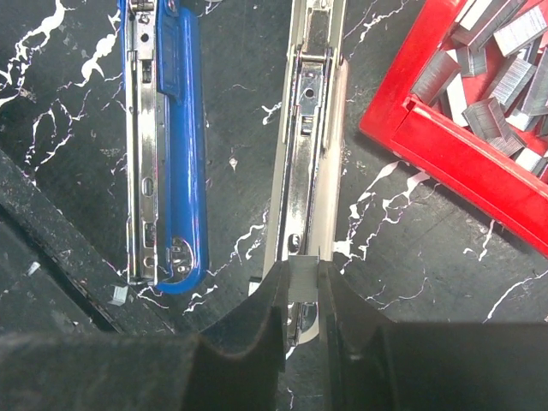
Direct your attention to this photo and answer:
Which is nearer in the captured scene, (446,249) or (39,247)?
(446,249)

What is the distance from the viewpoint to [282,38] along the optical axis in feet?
0.638

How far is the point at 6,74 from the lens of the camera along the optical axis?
0.755ft

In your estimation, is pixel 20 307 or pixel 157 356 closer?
pixel 157 356

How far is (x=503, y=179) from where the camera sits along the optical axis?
14.1cm

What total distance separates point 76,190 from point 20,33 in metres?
0.094

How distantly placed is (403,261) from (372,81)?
0.095 m

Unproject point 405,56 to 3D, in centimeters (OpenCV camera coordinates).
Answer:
(4.6, -5.2, 12.6)

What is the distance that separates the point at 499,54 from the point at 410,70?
0.076m

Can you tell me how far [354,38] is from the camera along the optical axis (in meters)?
0.187

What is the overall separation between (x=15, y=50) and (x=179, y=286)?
0.543 feet

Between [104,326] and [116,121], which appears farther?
[104,326]

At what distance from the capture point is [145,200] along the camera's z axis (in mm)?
188

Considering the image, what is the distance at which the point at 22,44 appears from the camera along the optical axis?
226mm

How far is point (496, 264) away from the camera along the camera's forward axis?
18.2cm

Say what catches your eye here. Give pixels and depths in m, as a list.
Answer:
- short staple strip (303, 281): 0.141 m
- red bin (494, 193): 0.147 m

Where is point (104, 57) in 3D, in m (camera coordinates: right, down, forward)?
(-0.094, -0.082, 0.216)

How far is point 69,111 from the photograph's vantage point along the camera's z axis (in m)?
0.224
